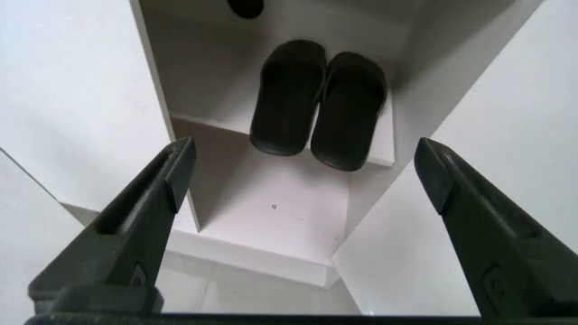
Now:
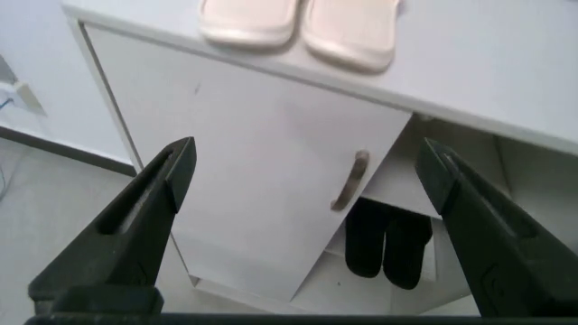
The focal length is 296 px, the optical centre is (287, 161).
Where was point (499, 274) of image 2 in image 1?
on the gripper
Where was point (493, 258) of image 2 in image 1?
on the gripper
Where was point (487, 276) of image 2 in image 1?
on the gripper
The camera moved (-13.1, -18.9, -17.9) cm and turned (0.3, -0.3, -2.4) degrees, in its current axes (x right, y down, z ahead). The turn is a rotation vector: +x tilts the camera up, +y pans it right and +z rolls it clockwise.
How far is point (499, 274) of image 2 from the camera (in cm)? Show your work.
Same point in image 1: it moves with the camera, so can't triangulate
Depth ≈ 7.6 cm
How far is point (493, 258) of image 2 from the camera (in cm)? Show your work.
Same point in image 1: it moves with the camera, so can't triangulate
Depth ≈ 7.9 cm
